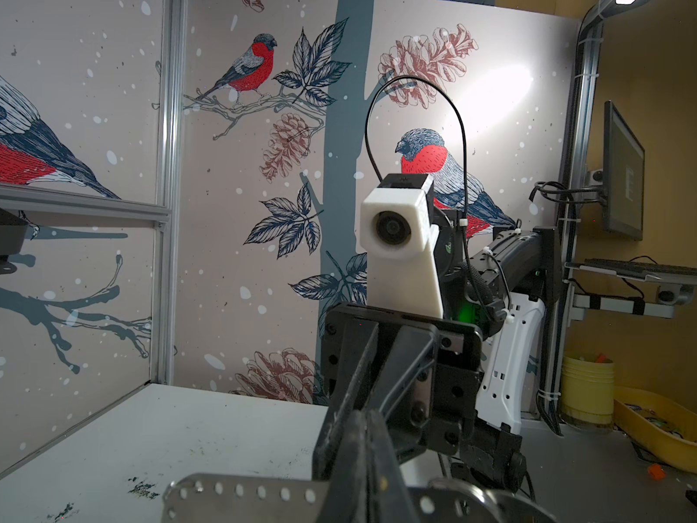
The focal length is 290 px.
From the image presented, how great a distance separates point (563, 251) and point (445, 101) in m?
0.438

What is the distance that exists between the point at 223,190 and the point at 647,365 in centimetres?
118.6

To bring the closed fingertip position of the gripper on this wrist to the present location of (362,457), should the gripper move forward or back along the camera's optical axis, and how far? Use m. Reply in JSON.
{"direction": "back", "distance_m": 0.021}

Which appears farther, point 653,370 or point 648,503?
point 653,370

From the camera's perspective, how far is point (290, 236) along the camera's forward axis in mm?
768

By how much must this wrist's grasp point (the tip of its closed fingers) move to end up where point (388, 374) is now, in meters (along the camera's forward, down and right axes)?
(0.050, 0.003, 0.016)

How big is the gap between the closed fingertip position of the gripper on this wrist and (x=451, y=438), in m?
0.105

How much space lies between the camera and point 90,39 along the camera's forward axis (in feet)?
1.949

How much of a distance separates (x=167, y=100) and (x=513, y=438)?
39.12 inches

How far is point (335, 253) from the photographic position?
75.7cm

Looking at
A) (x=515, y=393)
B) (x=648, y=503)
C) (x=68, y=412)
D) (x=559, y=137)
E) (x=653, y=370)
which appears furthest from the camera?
(x=653, y=370)

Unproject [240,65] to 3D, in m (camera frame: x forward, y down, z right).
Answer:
(0.746, -0.462, -0.270)

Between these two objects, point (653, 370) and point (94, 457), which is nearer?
point (94, 457)

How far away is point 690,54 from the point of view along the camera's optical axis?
67.3cm

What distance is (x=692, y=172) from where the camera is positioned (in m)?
0.697

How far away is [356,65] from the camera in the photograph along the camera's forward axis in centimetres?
70.0

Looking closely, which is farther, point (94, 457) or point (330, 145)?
point (330, 145)

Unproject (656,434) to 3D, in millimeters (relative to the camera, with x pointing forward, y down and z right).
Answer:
(602, 346, 660)

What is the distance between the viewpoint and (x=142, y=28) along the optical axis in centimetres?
69.7

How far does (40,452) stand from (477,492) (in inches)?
31.38

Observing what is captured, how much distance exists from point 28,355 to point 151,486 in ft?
1.035

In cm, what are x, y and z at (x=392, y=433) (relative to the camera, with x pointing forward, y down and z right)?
(15.9, 8.6, 2.4)

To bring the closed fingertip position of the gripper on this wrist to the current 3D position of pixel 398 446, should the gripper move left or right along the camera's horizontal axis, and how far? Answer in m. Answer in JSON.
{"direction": "right", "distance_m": 0.022}

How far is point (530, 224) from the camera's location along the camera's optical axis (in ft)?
2.310

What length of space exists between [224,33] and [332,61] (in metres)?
0.288

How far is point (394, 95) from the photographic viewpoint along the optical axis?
0.697 metres

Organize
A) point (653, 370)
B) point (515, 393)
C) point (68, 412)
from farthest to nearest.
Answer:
point (653, 370) → point (68, 412) → point (515, 393)
